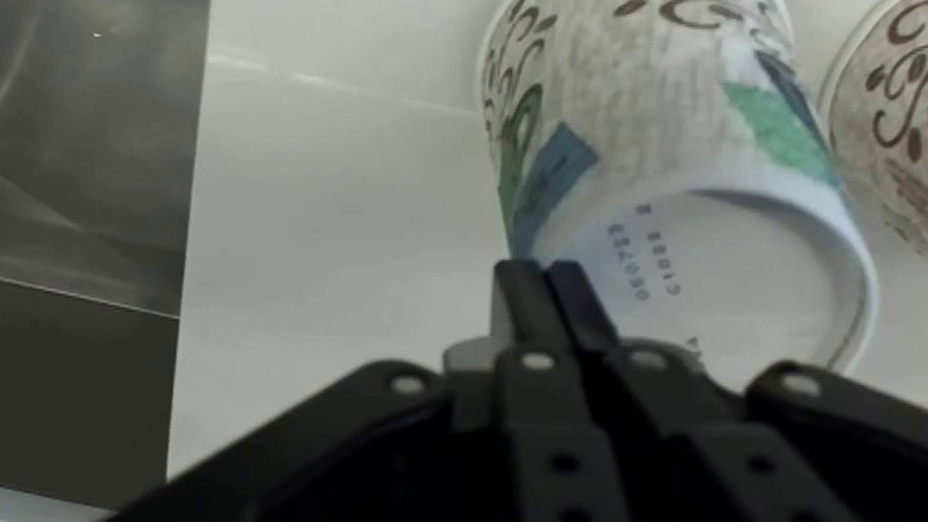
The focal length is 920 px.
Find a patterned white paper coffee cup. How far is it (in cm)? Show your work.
Location: (665, 176)
Opposite edges: (505, 226), (812, 120)
Size in the image = √((812 − 505)² + (226 − 120)²) = 325 px
Real size ≈ 6.4 cm
Depth = focal length × real size / size in the image = 920 × 6.4 / 325 = 18.1 cm
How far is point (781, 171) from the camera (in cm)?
16.7
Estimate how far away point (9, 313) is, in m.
0.545
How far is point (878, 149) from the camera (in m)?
0.250
